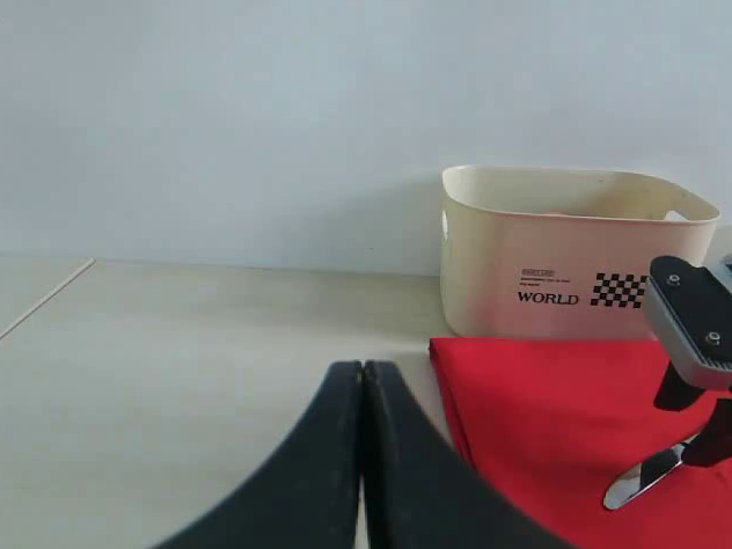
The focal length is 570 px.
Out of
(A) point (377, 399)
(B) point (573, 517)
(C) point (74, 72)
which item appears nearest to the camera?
(A) point (377, 399)

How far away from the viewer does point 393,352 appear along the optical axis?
53.6 cm

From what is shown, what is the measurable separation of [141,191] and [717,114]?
0.64 metres

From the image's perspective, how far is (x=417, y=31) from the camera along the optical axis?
1.872 feet

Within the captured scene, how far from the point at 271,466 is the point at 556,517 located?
1.078ft

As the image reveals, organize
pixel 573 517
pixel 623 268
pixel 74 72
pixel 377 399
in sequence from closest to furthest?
pixel 377 399 < pixel 573 517 < pixel 623 268 < pixel 74 72

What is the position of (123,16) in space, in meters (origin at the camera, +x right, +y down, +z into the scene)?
(-0.249, -0.264, 0.578)

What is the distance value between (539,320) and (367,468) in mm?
472

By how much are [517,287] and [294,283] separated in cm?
26.1

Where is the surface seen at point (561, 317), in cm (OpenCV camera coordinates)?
(18.4, 4.1, 54.4)

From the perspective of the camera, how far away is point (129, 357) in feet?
1.70

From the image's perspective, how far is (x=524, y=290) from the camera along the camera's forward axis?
0.53 metres

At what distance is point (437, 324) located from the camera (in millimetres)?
588

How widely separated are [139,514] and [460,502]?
1.154 feet

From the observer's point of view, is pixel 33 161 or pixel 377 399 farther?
pixel 33 161

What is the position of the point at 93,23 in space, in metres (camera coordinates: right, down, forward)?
(-0.281, -0.259, 0.582)

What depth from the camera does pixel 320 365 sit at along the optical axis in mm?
515

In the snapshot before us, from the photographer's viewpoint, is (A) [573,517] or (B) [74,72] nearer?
(A) [573,517]

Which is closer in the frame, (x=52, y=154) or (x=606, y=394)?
(x=606, y=394)

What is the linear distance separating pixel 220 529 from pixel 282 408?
16.04 inches

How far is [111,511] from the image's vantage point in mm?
365

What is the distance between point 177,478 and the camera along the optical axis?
1.281ft

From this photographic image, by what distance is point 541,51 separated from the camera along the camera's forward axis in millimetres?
575
